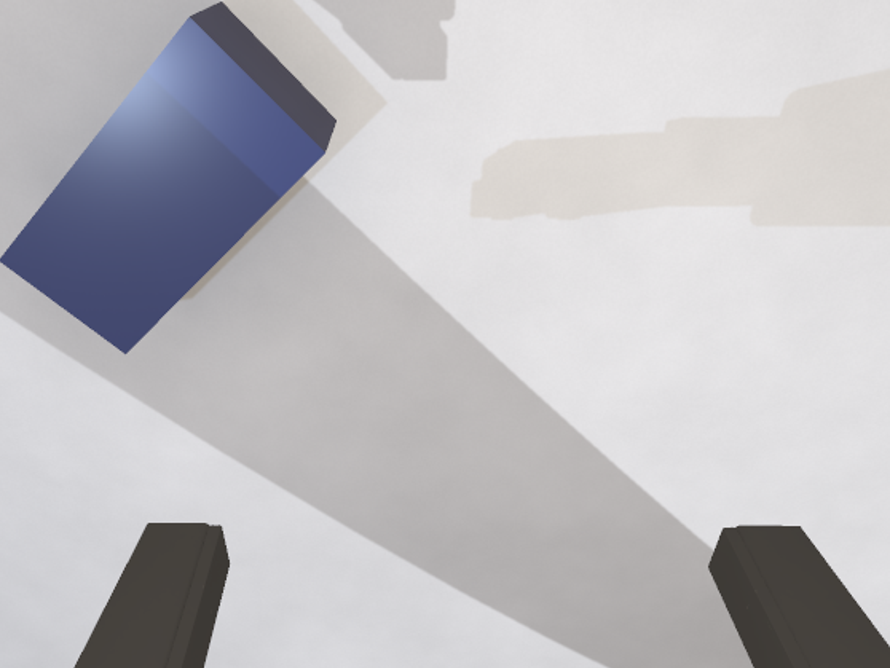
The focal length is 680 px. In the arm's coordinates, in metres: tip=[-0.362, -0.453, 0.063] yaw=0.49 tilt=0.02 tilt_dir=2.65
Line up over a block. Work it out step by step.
Block: pixel (173, 179)
Where the gripper would land: (440, 242)
Error right in the picture ≈ -0.065 m
Error up in the picture ≈ 0.028 m
Picture right, in the arm's axes = (cos(yaw), sin(yaw)) = (cos(0.49), sin(0.49)) = (0.882, 0.471)
Picture up, in the arm's axes = (-sin(yaw), cos(yaw)) = (-0.471, 0.882)
Move = error right × picture right + error up × picture up = -0.065 × (0.882, 0.471) + 0.028 × (-0.471, 0.882) = (-0.071, -0.006) m
New position = tip + move = (-0.362, -0.453) + (-0.071, -0.006) = (-0.433, -0.459) m
Length of the move = √((-0.071)² + (-0.006)²) = 0.071 m
Lined up before the move (within 0.02 m)? 0.071 ≥ 0.02, so no
